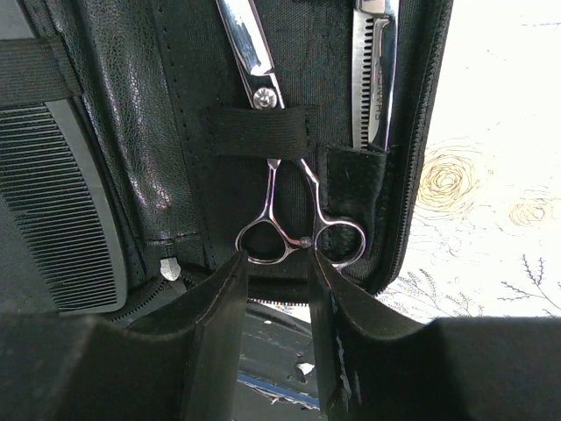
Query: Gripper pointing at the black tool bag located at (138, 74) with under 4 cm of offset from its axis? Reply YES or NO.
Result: NO
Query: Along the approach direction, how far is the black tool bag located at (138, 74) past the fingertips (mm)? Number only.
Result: 29
